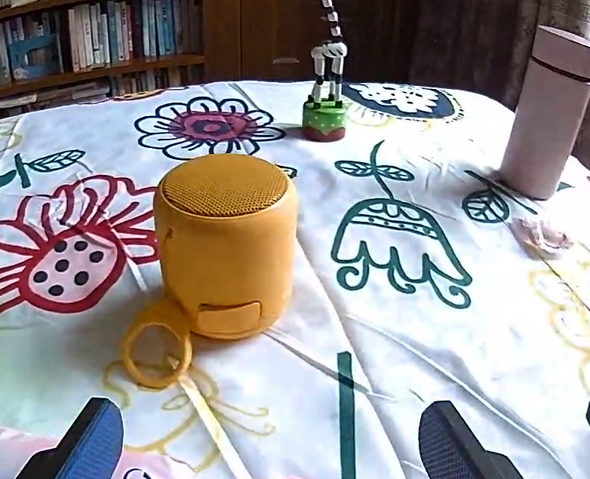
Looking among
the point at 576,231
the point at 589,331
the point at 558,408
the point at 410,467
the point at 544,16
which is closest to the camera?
the point at 410,467

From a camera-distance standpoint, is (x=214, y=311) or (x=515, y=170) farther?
(x=515, y=170)

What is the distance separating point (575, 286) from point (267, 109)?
0.362 m

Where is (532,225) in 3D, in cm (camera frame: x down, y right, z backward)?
(-1.5, 19.3, -34.3)

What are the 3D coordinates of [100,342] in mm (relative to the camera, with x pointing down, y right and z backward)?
(56, -107, -236)

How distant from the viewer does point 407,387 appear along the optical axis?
0.227 metres

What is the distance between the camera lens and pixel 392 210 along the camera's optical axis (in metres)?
0.358

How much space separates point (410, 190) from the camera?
0.383 m

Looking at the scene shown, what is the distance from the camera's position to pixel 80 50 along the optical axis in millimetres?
1263

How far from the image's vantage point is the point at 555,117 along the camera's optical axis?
35.8 centimetres

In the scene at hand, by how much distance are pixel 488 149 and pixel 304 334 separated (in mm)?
344

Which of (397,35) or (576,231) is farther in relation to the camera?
(397,35)

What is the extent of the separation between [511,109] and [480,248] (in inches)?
49.41

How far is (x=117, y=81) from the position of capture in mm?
1368

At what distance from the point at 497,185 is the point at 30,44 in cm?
141.2

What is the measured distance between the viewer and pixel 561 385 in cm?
23.1

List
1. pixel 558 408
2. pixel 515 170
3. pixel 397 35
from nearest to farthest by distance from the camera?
1. pixel 558 408
2. pixel 515 170
3. pixel 397 35

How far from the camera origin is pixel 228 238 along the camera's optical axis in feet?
0.658

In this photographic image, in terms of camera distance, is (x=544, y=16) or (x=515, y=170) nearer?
(x=515, y=170)

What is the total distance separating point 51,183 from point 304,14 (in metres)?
1.488

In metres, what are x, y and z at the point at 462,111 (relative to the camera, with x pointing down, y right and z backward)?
(-0.171, 0.220, -0.567)

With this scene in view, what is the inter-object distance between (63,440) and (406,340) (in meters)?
0.203

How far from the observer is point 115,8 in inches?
49.01
